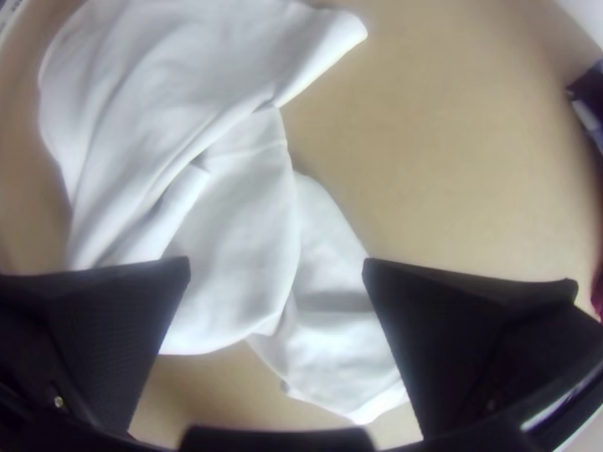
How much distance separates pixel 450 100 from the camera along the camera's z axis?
197 mm

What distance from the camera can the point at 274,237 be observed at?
0.508 feet

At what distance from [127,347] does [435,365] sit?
3.34 inches

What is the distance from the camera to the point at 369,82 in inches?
8.00

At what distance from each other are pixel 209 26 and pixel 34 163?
11.27 inches

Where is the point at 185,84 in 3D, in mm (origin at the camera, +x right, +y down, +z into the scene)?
(-72, -87, 153)

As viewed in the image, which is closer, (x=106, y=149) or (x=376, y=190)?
(x=106, y=149)

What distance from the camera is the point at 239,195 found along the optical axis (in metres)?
0.158

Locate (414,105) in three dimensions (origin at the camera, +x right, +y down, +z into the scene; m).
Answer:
(0.092, -0.093, 0.201)

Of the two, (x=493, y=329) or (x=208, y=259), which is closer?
(x=493, y=329)

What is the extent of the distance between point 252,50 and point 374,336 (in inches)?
9.41

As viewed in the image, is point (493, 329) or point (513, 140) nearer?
point (493, 329)

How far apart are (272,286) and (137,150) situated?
109 millimetres

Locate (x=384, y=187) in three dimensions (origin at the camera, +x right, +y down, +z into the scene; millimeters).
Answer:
(62, -28, 206)

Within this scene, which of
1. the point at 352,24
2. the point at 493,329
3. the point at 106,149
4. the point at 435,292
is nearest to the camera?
the point at 493,329

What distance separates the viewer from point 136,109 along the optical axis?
0.466 feet

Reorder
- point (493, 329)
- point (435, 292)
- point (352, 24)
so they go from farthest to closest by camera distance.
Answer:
point (352, 24)
point (435, 292)
point (493, 329)

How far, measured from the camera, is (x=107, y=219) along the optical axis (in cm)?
14.3

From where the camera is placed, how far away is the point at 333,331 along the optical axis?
0.564 ft

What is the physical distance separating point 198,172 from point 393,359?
173mm

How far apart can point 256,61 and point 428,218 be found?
0.183m

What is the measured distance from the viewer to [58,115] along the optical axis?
0.143 metres

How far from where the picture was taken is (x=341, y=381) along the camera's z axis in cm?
17.1
